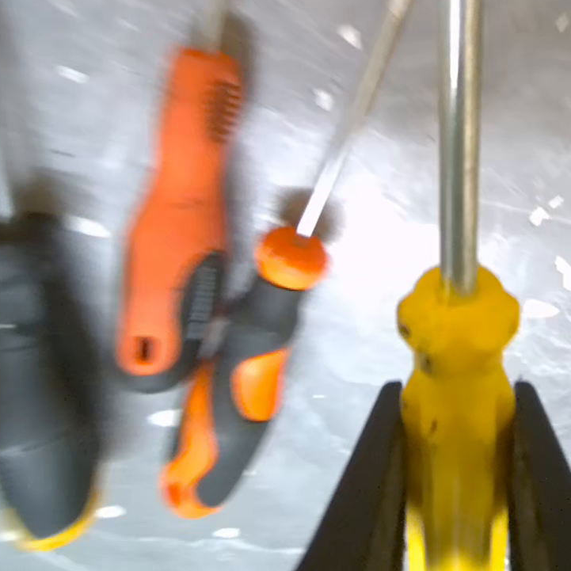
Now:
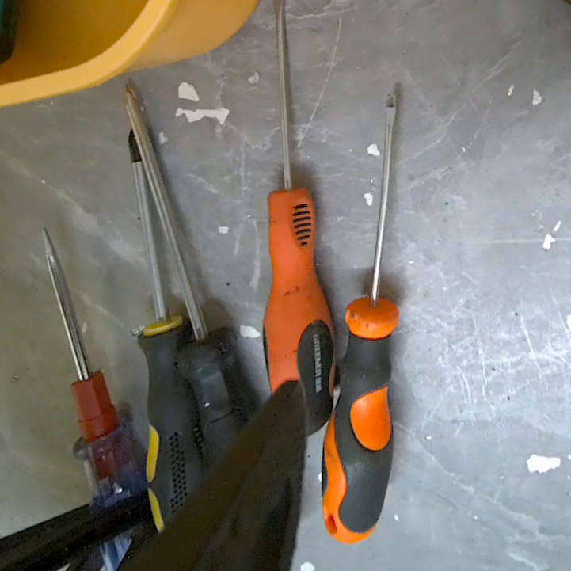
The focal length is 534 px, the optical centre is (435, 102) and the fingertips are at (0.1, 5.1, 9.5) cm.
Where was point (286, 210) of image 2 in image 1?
[200, 86]
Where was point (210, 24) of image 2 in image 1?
out of view
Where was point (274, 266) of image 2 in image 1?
[163, 160]
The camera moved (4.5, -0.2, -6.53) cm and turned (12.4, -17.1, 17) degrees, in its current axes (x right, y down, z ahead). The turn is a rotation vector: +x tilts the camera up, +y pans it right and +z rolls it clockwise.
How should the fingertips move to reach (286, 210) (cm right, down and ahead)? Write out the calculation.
In image 1: (200, 86)
Lens distortion: small
Corrected for the turn = (200, 86) rotated by (-12.4, 17.1, -17) degrees = (389, 242)
Parallax in x = 389 - 286 = 103 px
Pixels from centre = 389 - 435 = -46 px
Depth = (focal length · move right - pixels from centre · move ahead) / parallax = (534 · 4.5 - (-46) · (-6.53)) / 103 = (2403 - 300.38) / 103 = 2102.62 / 103 = 20.4 cm
Right of the camera ≈ -5.7 cm
Down from the camera ≈ 3.9 cm
From the fingertips = (right, down, depth) - fingertips = (-5.7, 3.9, 20.4) - (0.1, 5.1, 9.5) = (-5.8, -1.2, 10.9) cm
Between the fingers? no
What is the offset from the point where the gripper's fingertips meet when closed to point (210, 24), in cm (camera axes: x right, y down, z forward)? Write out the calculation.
In image 1: out of view, so can't triangulate
Depth by eye ≈ 18.0 cm
Right of the camera = (x - centre x) · depth / focal length = (210 - 435) · 18.0 / 534 = -7.6 cm
Down from the camera = (y - centre y) · depth / focal length = (24 - 102) · 18.0 / 534 = -2.6 cm
From the fingertips = (right, down, depth) - fingertips = (-7.6, -2.6, 18.0) - (0.1, 5.1, 9.5) = (-7.7, -7.7, 8.5) cm
Between the fingers? no
